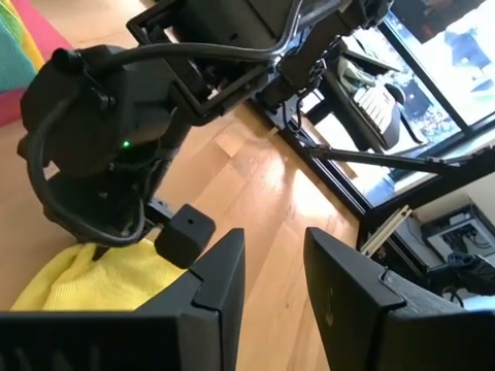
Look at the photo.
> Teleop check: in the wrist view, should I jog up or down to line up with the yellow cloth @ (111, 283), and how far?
down: 157 mm
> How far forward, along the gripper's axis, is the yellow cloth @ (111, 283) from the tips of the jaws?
approx. 197 mm
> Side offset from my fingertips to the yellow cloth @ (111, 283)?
left: 145 mm
